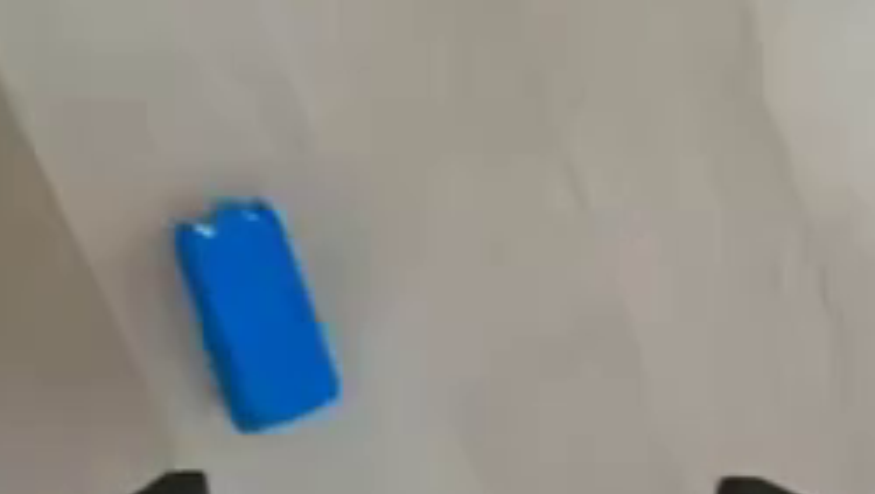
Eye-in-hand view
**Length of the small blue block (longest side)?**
4.0 centimetres

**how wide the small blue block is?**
2.1 centimetres

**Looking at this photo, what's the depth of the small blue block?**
19.6 centimetres

